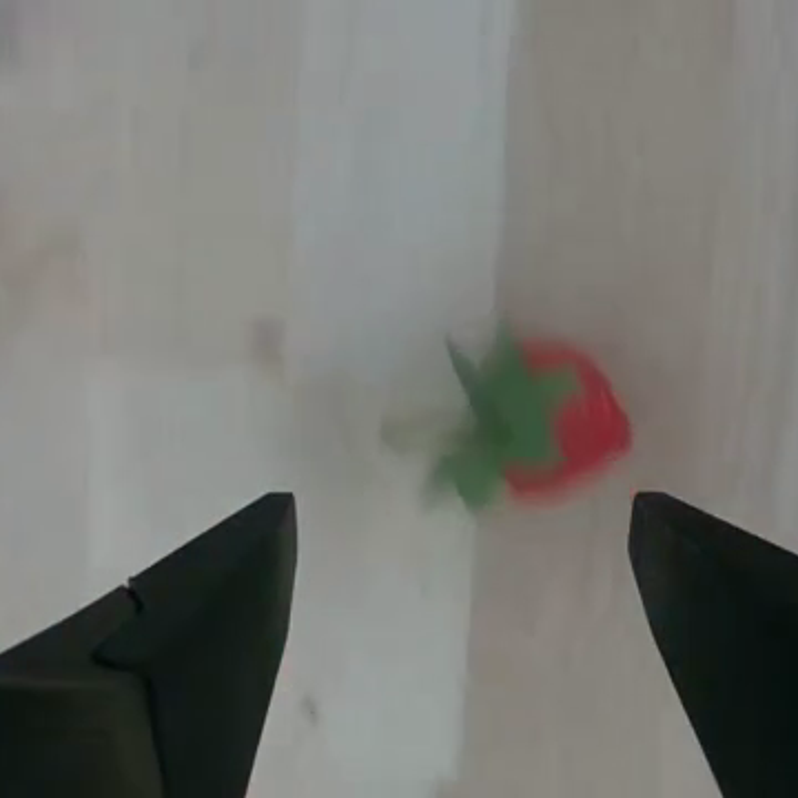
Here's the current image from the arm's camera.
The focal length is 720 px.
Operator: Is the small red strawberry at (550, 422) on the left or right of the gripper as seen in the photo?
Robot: right
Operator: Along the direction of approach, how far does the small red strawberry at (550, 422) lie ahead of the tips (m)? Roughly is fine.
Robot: 0.03 m
